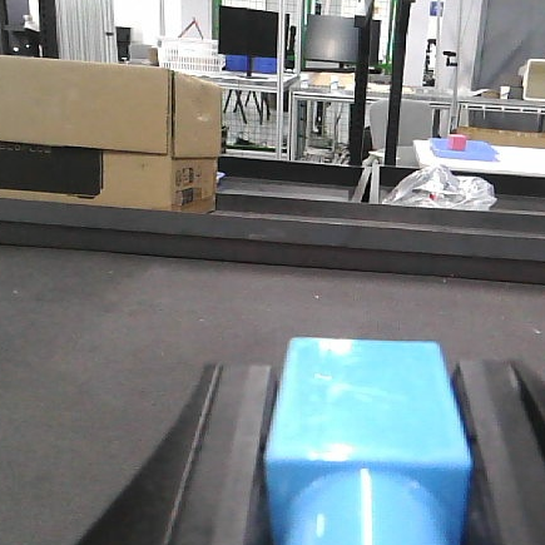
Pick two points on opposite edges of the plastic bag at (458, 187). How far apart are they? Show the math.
Actual size: about 25.9 cm
Opposite edges: (398, 184), (493, 189)
Apparent size = sqrt((493 - 398)^2 + (189 - 184)^2) = 95 px
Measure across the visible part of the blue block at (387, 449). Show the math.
Actual size: about 2.8 cm
Opposite edges: (267, 449), (467, 449)
Apparent size = 467 - 267 = 200 px
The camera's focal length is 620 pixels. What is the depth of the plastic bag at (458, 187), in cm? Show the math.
Distance = focal length * actual size / apparent size = 620 * 25.9 / 95 = 169.0 cm
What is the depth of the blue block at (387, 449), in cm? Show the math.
Distance = focal length * actual size / apparent size = 620 * 2.8 / 200 = 8.7 cm
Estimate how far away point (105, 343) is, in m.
0.72
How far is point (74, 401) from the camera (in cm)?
61.5
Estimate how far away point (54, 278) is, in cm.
88.8
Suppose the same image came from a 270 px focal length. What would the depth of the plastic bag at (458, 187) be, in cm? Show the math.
Distance = focal length * actual size / apparent size = 270 * 25.9 / 95 = 73.6 cm
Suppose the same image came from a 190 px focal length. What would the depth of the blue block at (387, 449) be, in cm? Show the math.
Distance = focal length * actual size / apparent size = 190 * 2.8 / 200 = 2.7 cm
